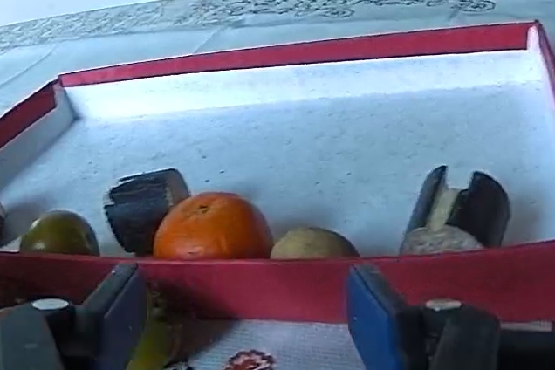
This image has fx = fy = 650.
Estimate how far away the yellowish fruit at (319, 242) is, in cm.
22.5
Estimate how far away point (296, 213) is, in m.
0.281
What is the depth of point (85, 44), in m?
0.655
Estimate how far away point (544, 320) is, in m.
0.186
